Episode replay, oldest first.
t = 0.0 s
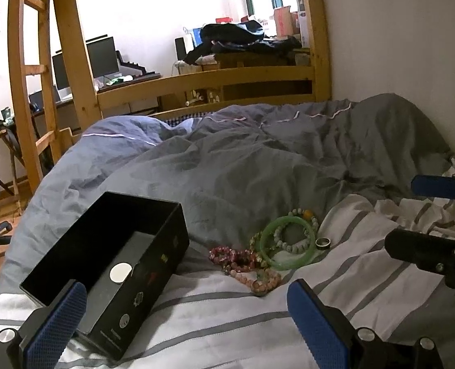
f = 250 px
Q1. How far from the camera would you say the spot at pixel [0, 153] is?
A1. Approximately 162cm

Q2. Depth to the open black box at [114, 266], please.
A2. Approximately 28cm

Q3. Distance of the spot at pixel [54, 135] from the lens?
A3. Approximately 80cm

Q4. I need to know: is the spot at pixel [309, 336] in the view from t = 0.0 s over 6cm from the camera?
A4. Yep

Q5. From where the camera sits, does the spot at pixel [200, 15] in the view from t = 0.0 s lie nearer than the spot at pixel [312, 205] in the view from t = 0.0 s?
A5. Nope

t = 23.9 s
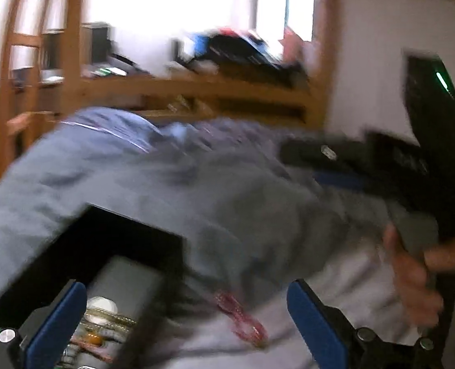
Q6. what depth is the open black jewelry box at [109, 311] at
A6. Approximately 20cm

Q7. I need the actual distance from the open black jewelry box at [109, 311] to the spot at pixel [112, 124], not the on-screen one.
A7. Approximately 51cm

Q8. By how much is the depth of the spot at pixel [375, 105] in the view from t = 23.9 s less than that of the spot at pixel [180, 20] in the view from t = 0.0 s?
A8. 89cm

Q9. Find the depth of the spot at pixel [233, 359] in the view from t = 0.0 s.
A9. Approximately 17cm

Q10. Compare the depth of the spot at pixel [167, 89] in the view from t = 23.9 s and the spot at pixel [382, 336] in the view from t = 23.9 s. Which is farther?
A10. The spot at pixel [167, 89] in the view from t = 23.9 s

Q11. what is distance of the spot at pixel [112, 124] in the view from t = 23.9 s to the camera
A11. Approximately 58cm

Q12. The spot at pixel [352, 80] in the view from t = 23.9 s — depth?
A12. Approximately 100cm

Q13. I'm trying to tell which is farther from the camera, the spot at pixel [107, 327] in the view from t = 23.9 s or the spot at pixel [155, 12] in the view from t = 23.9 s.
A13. The spot at pixel [155, 12] in the view from t = 23.9 s

